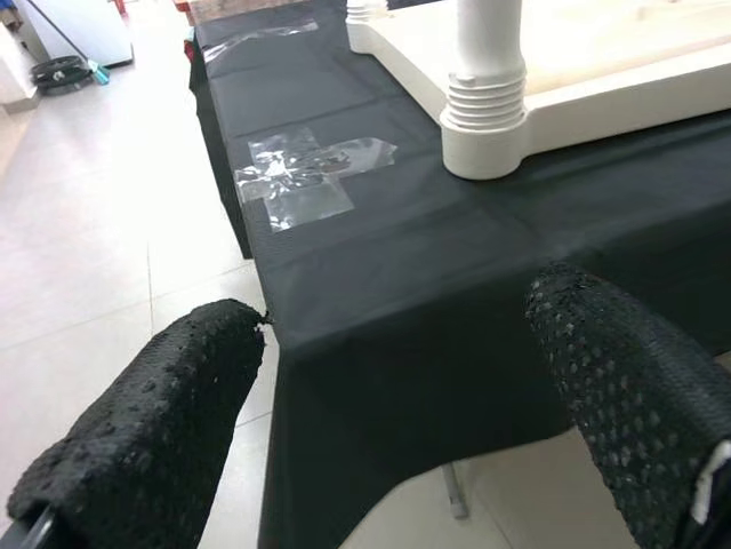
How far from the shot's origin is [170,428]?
0.207 ft

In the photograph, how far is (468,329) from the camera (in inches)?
9.11

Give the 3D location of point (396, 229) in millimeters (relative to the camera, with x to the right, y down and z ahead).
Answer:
(16, -29, 291)

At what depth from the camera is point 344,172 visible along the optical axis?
0.354 metres

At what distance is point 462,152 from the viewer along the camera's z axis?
30.2 cm

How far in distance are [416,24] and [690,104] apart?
0.305 metres

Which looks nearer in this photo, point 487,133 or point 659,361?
point 659,361

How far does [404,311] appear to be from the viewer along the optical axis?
23.6 centimetres

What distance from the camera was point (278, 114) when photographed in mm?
456

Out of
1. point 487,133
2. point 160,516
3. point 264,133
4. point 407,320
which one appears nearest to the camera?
point 160,516

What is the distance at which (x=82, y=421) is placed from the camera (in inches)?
2.39

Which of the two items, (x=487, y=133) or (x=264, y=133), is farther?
(x=264, y=133)

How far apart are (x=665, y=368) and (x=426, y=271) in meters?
0.194

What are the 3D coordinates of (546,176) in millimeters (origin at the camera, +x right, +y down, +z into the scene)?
(119, -67, 315)

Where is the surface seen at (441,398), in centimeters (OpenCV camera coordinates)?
(3.7, 6.4, 24.2)

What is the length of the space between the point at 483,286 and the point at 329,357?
0.088 m

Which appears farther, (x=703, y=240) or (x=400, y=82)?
(x=400, y=82)

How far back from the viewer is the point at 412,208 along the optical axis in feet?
1.008

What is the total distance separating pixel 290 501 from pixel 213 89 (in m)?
0.477

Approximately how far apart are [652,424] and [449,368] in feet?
0.567

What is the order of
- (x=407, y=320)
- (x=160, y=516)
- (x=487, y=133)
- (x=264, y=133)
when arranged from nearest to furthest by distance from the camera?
(x=160, y=516) → (x=407, y=320) → (x=487, y=133) → (x=264, y=133)

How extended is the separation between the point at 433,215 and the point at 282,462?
0.557ft

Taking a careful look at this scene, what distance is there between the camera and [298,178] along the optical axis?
35.4cm
